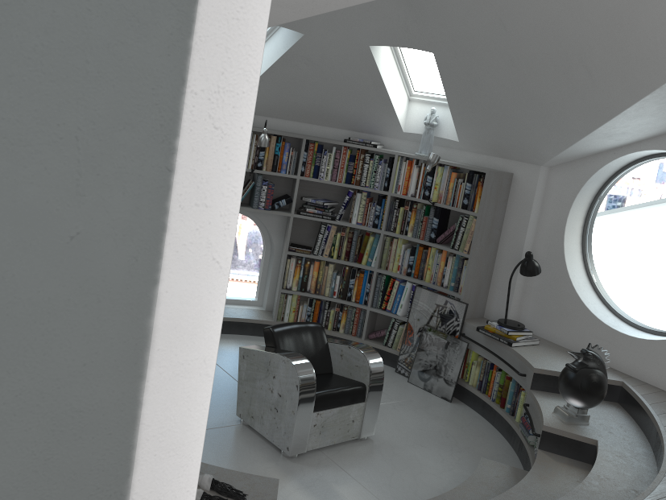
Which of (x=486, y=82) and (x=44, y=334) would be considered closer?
(x=44, y=334)

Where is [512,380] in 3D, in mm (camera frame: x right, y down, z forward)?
(1452, 1053, 5885)

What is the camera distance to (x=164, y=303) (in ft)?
4.77

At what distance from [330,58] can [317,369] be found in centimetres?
265

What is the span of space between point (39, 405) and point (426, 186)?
560cm

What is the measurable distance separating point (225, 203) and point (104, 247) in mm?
264

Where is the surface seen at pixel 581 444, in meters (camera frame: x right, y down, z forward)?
(1.64, 1.28, 4.82)

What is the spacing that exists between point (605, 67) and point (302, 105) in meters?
3.10

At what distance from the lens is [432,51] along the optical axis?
221 inches

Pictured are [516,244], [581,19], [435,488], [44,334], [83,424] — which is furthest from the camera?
[516,244]

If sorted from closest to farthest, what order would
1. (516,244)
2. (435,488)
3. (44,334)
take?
1. (44,334)
2. (435,488)
3. (516,244)

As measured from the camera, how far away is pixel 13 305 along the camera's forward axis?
50.2 inches

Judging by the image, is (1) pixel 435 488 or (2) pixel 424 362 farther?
(2) pixel 424 362

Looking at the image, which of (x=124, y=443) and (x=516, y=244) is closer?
(x=124, y=443)

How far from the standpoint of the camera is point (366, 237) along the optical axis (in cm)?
703

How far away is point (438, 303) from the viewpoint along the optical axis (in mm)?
6611

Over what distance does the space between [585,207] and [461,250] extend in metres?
1.12

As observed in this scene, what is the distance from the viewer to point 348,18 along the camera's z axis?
18.4ft

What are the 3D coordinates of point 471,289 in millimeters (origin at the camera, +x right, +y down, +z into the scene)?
(1248, 353, 6505)

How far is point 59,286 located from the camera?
1.32 metres

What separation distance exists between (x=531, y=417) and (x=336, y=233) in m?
2.77

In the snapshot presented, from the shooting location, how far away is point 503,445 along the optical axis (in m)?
5.71

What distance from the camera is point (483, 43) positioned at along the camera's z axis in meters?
5.10
